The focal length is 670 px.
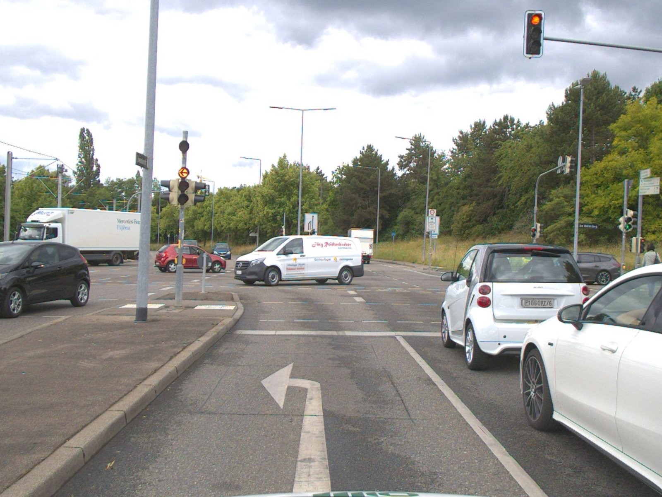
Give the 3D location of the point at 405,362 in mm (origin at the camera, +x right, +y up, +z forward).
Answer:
(982, -1428, 8778)

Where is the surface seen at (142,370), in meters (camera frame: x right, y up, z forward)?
(-2.02, -1.25, 7.19)

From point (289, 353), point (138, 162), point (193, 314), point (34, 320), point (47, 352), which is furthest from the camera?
point (193, 314)

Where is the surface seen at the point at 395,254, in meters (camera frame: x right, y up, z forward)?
(7.59, -0.66, 78.90)

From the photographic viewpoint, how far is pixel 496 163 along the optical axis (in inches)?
3051

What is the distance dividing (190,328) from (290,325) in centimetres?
253

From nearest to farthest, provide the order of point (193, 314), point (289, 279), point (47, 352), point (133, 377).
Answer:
1. point (133, 377)
2. point (47, 352)
3. point (193, 314)
4. point (289, 279)

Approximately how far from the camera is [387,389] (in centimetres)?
712

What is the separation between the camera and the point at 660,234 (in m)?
52.6

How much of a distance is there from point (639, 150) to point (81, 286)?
52586mm

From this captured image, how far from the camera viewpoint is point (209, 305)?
52.6 ft

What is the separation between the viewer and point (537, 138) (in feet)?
214

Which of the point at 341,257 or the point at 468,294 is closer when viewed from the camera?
the point at 468,294

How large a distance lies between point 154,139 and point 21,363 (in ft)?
16.9

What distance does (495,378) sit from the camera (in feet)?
25.8

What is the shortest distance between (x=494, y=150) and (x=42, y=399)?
253 ft

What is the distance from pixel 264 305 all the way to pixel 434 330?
5753 millimetres

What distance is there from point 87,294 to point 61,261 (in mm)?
1070

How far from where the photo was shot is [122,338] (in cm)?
948

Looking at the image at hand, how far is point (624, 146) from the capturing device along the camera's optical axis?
5486cm

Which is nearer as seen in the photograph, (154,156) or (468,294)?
(468,294)

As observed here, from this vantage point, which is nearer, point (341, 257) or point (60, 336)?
point (60, 336)

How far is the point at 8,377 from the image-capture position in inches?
268
